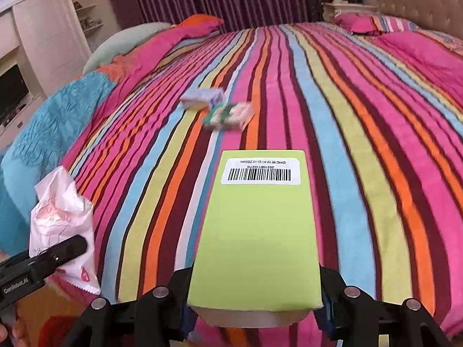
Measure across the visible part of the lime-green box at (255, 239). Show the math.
Real size ≈ 4.9 cm
Endpoints: (199, 239), (316, 239)
Size in pixels = 316 - 199 = 117 px
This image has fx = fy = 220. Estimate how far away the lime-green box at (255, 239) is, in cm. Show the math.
Distance from the camera = focal length · real size / size in pixels = 220 · 4.9 / 117 = 9.2 cm
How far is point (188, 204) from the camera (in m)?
0.243
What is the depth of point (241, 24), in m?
2.088
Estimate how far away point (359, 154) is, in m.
0.241
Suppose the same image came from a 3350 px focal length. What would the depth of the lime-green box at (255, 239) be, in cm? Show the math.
Distance from the camera = focal length · real size / size in pixels = 3350 · 4.9 / 117 = 140.3 cm
